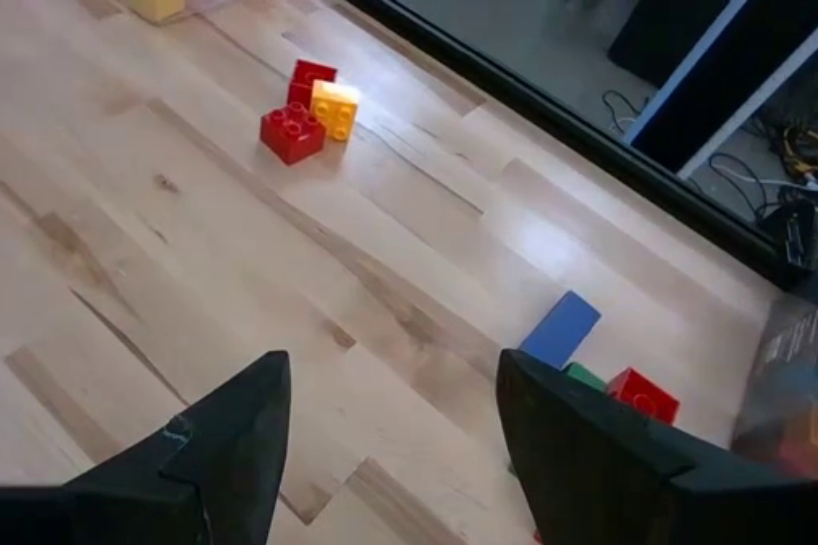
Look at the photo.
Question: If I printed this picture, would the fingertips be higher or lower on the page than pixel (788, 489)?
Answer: In the picture, the fingertips appear higher than pixel (788, 489).

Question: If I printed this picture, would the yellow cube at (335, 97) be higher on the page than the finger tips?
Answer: Yes.

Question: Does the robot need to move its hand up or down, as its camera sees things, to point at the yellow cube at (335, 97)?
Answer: Move up in the image.

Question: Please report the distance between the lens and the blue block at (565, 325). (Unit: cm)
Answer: Estimated at 30.8 centimeters.

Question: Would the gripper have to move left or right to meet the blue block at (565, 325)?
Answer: Right, no doubt.

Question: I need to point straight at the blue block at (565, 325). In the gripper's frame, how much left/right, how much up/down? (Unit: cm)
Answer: Move the gripper 11.1 centimeters to the right and 7.4 centimeters down.

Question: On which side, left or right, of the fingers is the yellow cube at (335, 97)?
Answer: For the yellow cube at (335, 97), it's left.

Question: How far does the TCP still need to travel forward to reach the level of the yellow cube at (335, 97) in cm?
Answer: 28.1 centimeters along the approach axis.

